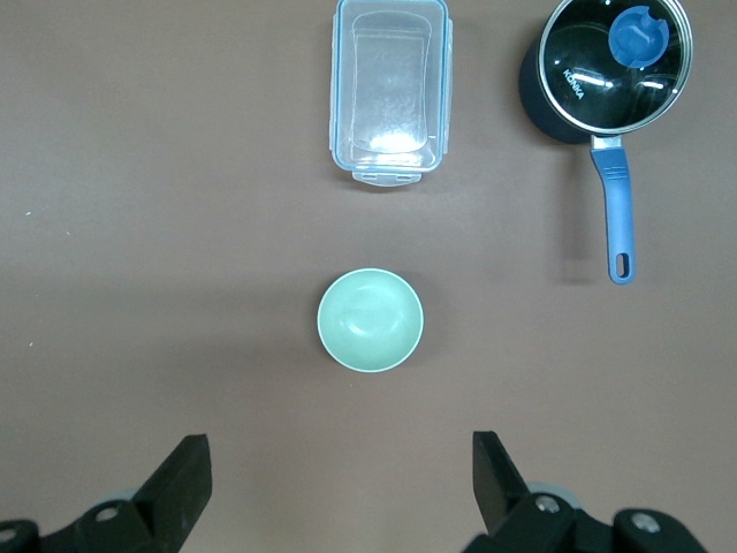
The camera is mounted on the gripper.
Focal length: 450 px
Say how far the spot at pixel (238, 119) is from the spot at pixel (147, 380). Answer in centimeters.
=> 38
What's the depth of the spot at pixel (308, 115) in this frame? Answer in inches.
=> 23
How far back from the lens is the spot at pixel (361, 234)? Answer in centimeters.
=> 61
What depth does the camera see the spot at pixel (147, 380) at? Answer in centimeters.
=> 63
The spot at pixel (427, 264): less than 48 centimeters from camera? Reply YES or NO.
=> NO
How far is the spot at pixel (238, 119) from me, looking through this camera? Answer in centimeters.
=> 59
